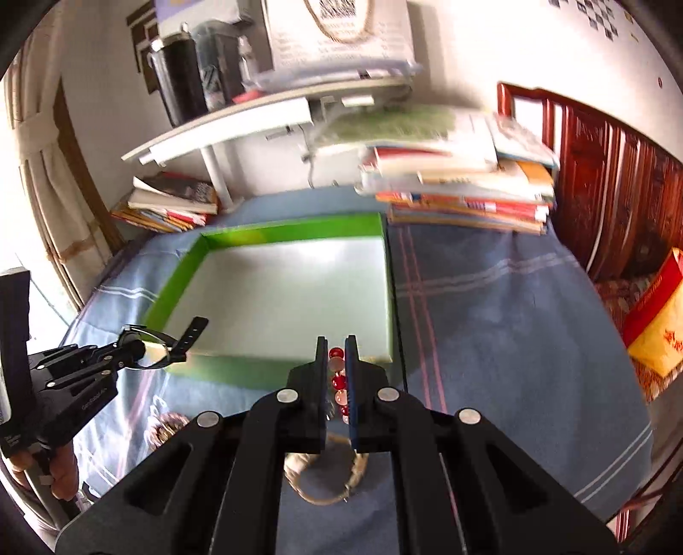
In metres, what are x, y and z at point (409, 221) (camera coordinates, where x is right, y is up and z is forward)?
(0.116, 0.090, 0.408)

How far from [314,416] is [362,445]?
17mm

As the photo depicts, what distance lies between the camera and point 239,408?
0.780 feet

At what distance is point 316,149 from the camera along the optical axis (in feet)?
1.082

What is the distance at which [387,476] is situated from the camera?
0.567ft

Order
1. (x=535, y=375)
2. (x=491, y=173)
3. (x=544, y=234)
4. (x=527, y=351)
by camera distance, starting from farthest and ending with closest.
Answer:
(x=544, y=234) > (x=491, y=173) > (x=527, y=351) > (x=535, y=375)

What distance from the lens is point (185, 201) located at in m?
0.506

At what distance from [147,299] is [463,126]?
588mm

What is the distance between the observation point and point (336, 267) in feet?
1.219

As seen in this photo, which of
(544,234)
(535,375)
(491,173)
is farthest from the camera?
(544,234)

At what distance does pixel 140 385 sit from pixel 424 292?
1.318 ft

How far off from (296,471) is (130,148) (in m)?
0.858

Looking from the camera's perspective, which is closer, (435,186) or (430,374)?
(430,374)

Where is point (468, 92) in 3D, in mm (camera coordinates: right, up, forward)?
(292, 415, 424)

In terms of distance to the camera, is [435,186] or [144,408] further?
[435,186]

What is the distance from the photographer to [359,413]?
0.071 m

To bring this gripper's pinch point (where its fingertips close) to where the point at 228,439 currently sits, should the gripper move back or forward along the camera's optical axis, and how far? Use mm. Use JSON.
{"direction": "back", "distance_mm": 69}

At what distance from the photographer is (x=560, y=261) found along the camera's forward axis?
0.306m

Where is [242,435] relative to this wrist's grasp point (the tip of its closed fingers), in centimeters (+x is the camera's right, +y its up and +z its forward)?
(-2.6, -0.5, -7.3)

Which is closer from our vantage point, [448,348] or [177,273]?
[448,348]

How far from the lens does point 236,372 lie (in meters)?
0.224

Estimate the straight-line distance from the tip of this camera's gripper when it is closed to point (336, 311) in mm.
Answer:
186

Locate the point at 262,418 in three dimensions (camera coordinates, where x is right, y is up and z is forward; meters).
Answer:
(-0.021, -0.039, 0.064)

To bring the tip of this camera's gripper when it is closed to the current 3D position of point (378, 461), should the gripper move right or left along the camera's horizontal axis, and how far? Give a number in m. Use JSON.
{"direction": "right", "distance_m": 0.034}

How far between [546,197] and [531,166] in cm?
5.9

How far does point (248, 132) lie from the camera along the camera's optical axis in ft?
0.895

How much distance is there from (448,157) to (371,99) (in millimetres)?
128
